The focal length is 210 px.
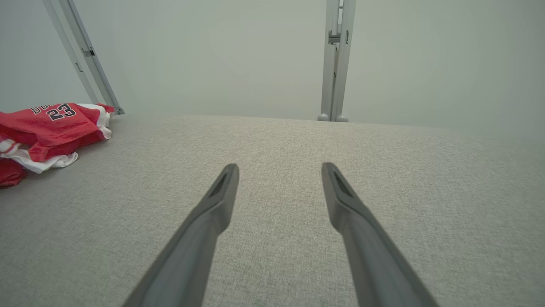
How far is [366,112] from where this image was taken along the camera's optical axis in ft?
2.324

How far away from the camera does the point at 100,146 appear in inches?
14.80

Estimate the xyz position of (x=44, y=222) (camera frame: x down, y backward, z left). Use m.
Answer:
(0.082, -0.235, 0.269)

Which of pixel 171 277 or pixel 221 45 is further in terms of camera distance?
pixel 221 45

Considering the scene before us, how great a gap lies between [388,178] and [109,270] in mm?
305

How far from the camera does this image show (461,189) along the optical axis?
0.231m

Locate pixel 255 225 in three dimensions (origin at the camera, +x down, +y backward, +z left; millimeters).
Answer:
(71, -208, 17)

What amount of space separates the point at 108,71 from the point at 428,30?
1.213 meters

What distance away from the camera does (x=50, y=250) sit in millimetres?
205

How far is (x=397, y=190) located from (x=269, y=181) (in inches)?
5.73

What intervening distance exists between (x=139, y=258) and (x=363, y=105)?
71.3cm

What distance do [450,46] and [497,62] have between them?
12.9 cm

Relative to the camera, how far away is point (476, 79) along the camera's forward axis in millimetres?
561

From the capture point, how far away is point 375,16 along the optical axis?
0.562m

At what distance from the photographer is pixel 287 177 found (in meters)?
0.263

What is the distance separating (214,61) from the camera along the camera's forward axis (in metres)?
0.760

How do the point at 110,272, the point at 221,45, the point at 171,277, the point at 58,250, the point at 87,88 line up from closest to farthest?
1. the point at 171,277
2. the point at 110,272
3. the point at 58,250
4. the point at 221,45
5. the point at 87,88

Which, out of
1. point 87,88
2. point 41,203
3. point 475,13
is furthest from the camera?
point 87,88

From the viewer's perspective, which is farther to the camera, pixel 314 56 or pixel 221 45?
pixel 221 45

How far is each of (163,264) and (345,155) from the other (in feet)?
0.900

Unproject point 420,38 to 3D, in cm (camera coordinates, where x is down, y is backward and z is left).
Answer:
(-31.4, -55.5, -40.4)

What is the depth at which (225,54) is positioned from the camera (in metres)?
0.734
